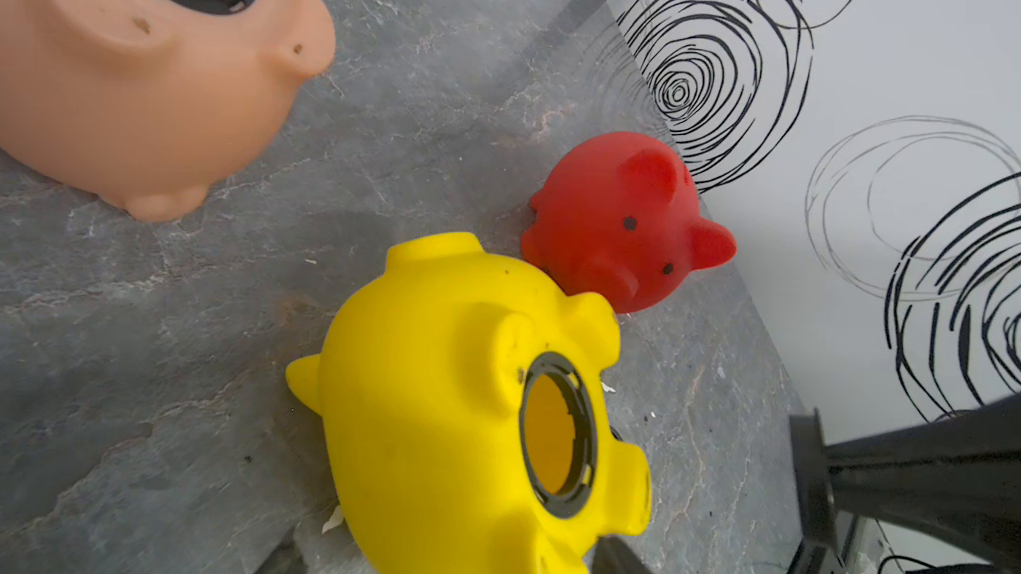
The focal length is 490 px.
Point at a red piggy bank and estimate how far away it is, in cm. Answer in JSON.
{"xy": [616, 223], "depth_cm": 28.4}
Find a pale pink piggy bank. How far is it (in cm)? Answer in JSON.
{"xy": [55, 47], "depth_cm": 11.1}
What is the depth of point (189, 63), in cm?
12.6
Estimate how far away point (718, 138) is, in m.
0.707
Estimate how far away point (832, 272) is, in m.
0.622
